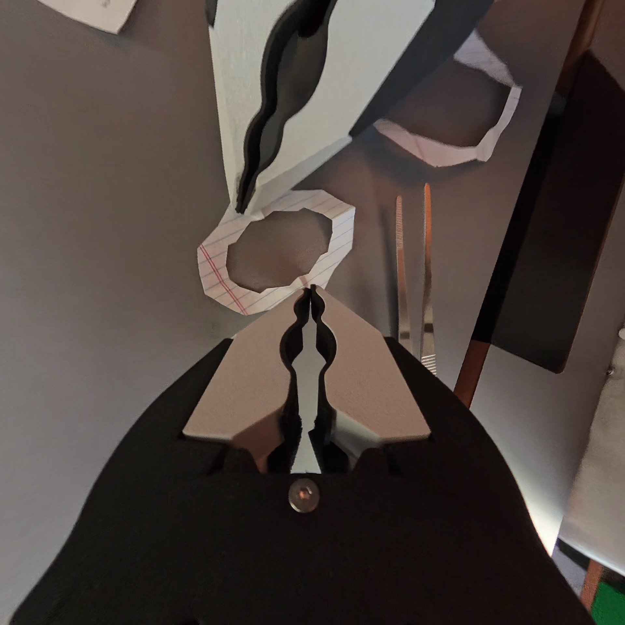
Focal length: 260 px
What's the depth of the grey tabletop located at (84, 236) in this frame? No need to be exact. 12 centimetres
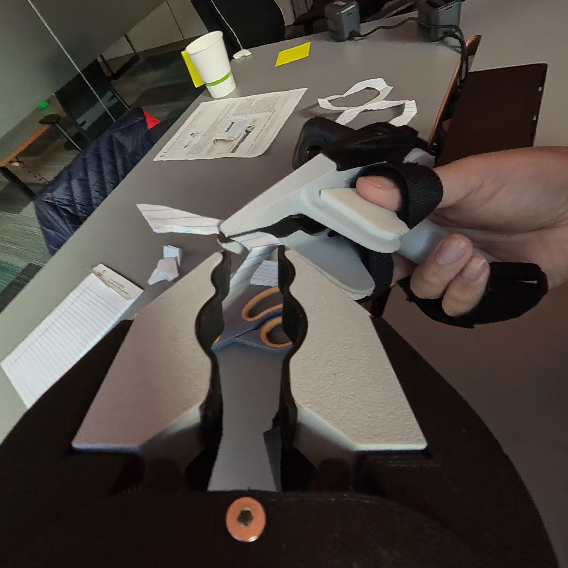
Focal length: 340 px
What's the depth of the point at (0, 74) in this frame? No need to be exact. 159 centimetres
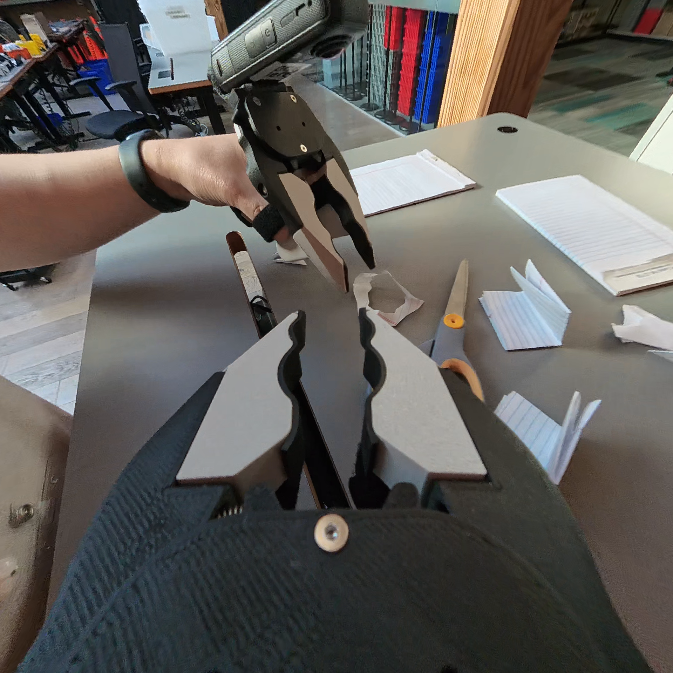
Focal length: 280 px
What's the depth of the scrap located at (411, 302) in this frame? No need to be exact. 28 centimetres
